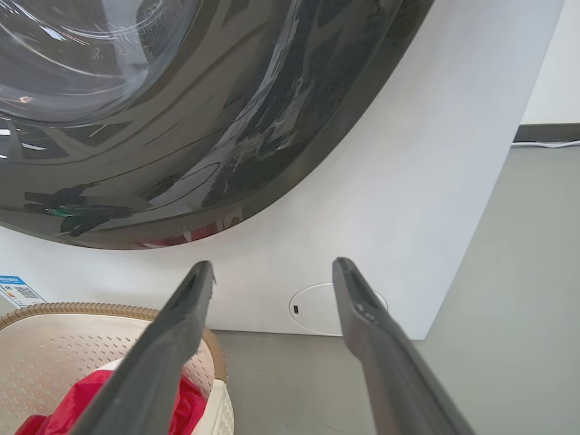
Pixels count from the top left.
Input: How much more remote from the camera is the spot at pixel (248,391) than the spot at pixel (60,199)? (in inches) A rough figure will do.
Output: About 5 in
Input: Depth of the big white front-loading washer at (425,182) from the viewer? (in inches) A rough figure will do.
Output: About 8 in
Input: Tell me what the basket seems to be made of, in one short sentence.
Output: The basket seems to be made of plastic.
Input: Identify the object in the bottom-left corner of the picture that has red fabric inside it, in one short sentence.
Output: It is a cream-colored laundry basket with a tan rim.
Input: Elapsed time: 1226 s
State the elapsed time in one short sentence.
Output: The elapsed time is 1226 s.
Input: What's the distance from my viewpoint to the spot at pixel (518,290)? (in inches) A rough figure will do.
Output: About 17 in
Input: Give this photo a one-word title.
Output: Laundry
